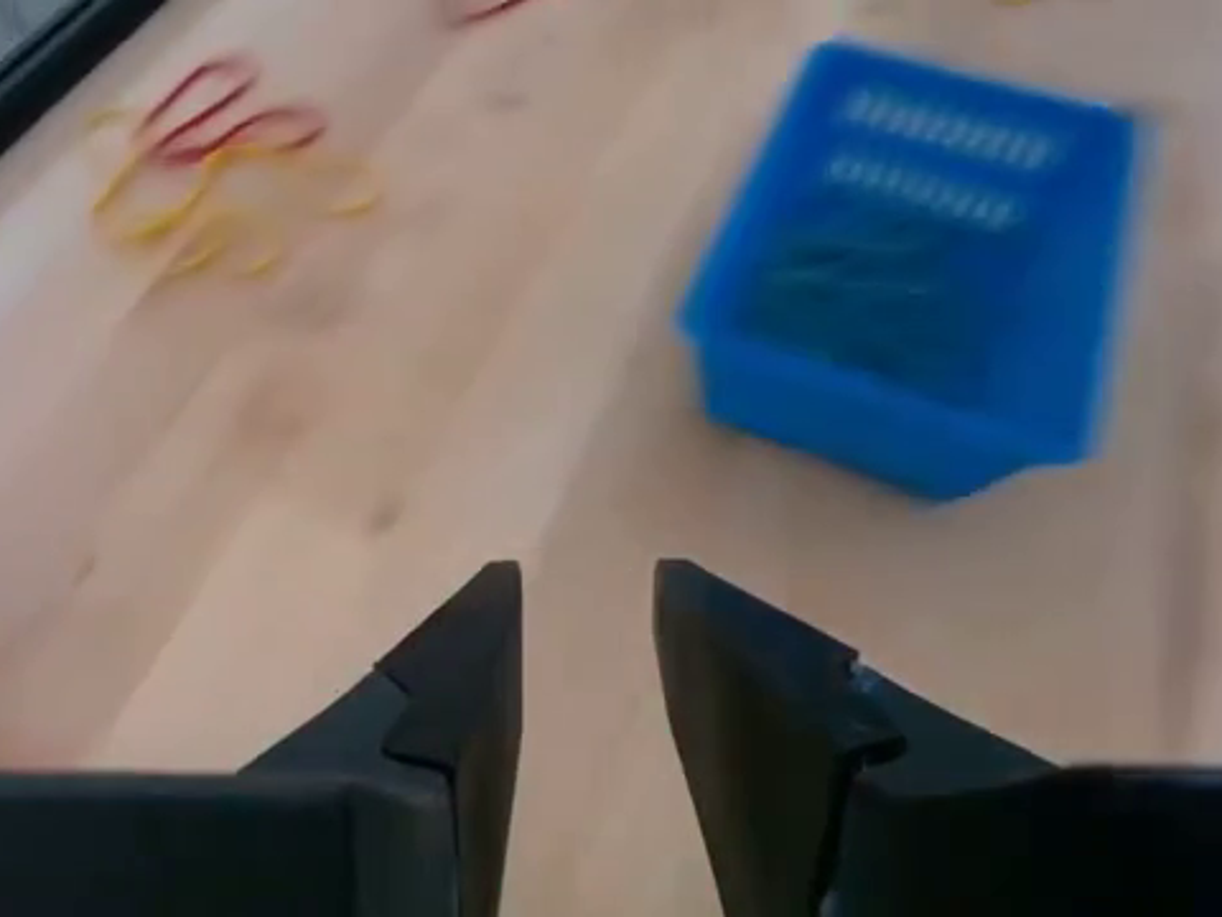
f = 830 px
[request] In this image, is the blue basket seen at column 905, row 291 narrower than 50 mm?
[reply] No
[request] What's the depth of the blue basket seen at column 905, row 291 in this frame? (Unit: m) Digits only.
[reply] 0.309
